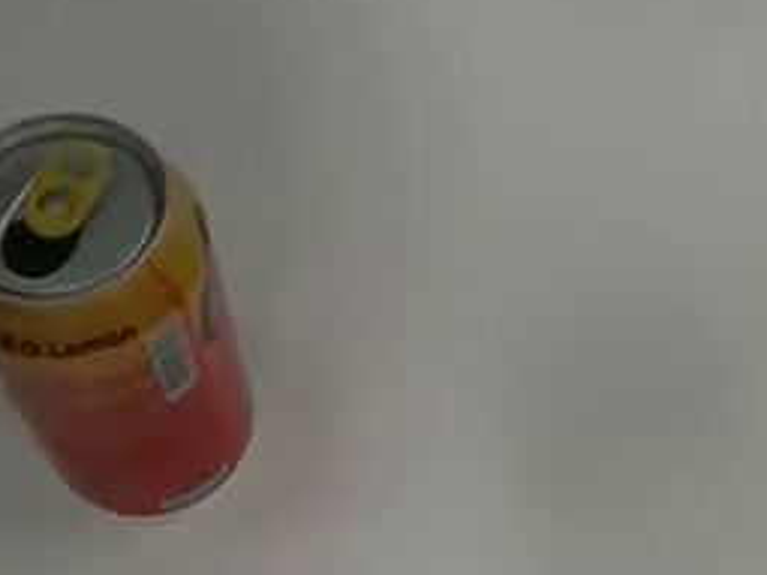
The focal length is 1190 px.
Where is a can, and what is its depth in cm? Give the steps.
Position in the image: (91, 314)
Opposite edges: (1, 383), (208, 243)
Apparent size = sqrt((208 - 1)**2 + (383 - 243)**2) = 250 px
Real size ~ 6.2 cm
Depth = focal length * real size / apparent size = 1190 * 6.2 / 250 = 29.5 cm
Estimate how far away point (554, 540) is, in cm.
37.8
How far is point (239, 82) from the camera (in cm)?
45.1
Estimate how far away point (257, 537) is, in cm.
37.2
